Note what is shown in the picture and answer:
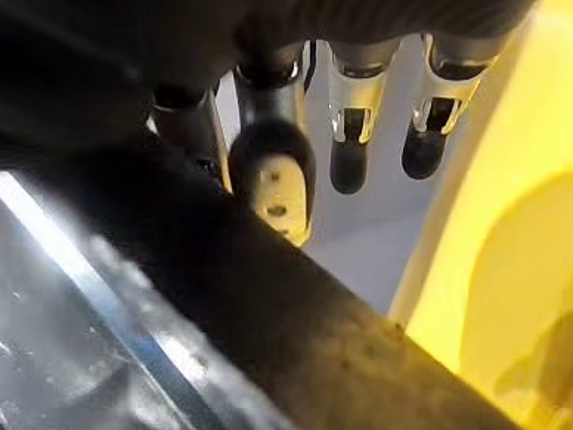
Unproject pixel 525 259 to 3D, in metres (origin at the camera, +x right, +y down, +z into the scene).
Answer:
(0.066, 0.012, 0.120)

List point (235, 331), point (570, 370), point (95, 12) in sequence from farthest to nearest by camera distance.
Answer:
1. point (570, 370)
2. point (235, 331)
3. point (95, 12)

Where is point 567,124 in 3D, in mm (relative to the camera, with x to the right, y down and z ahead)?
(72, -23, 113)

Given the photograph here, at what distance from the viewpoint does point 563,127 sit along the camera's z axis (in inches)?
4.47

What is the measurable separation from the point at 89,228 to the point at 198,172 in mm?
28

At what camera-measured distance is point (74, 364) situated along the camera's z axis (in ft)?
0.349

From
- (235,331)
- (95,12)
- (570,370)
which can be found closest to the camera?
(95,12)

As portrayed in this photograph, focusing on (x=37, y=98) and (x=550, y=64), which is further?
(x=550, y=64)

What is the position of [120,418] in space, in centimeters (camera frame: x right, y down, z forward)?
(-3.9, 4.8, 10.2)

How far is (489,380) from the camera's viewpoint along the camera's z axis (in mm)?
129

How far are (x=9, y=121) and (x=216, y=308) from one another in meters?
0.035

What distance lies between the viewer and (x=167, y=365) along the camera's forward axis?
0.070 m

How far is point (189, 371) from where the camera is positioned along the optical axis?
0.207ft

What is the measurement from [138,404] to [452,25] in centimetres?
8.8

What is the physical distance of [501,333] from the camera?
126 millimetres

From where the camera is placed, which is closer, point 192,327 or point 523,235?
point 192,327

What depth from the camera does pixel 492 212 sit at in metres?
0.130

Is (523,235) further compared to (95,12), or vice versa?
(523,235)

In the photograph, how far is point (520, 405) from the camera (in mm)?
122

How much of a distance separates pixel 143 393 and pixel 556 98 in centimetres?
12.1

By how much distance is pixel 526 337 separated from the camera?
4.74 inches

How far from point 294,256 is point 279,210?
0.030 metres

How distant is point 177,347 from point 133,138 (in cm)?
4.5
